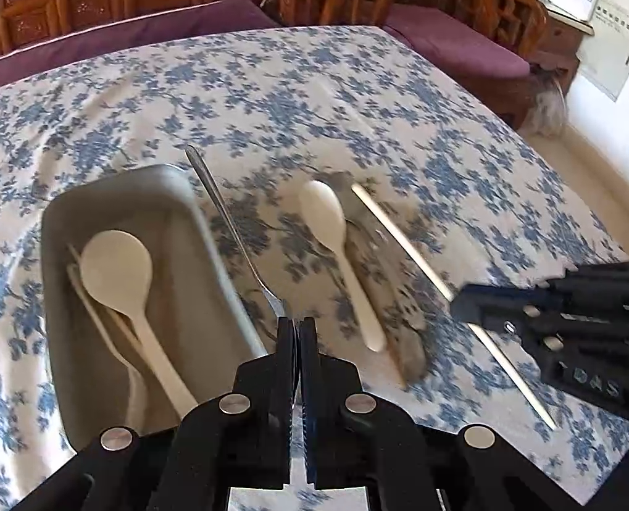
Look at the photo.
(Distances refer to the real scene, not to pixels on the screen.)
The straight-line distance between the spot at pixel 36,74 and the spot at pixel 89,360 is 54.5 cm.
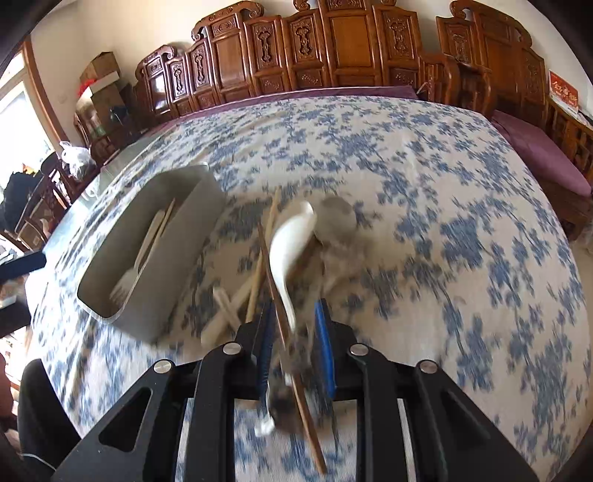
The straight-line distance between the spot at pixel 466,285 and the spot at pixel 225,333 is 20.5 cm.
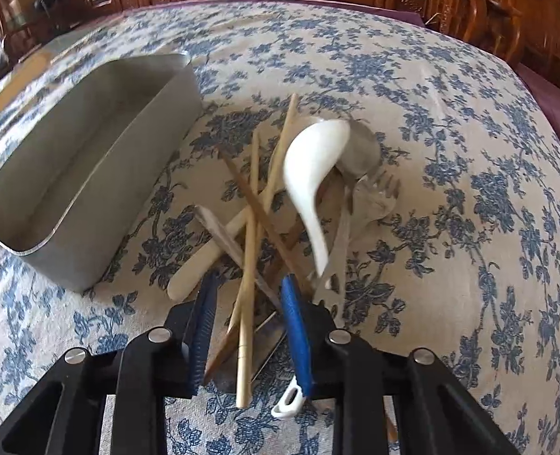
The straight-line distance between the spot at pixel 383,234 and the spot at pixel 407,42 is 38.5 cm.
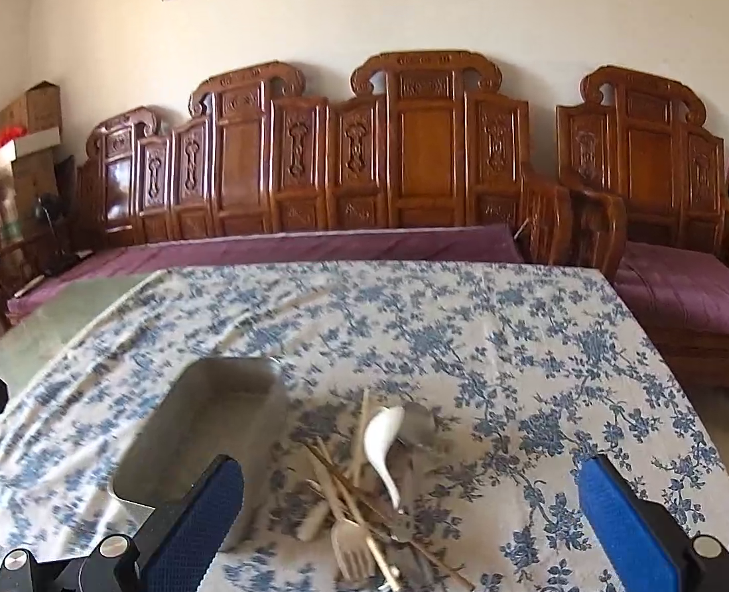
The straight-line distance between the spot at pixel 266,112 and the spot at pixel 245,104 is 11.1 cm.
